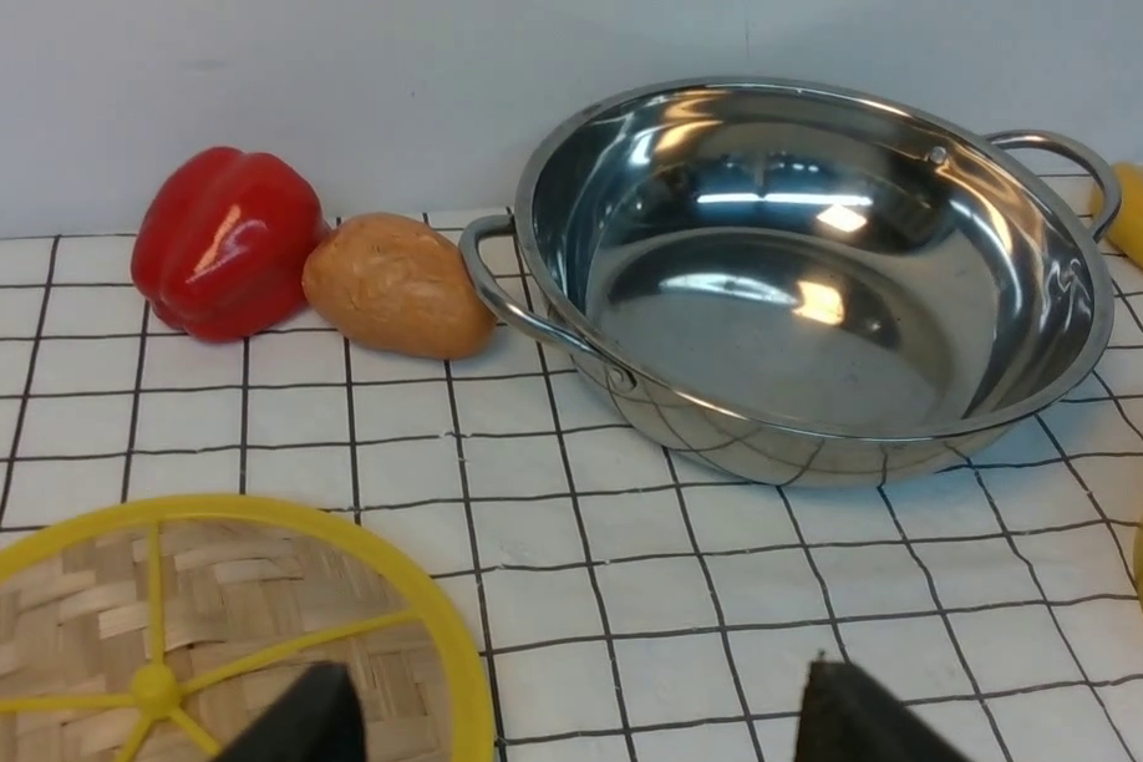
To fit around the shiny steel pot, the fingers should spread 10.7 in.
When the shiny steel pot and the round bamboo steamer @ column 81, row 670 are compared by distance to the camera, the closer is the round bamboo steamer.
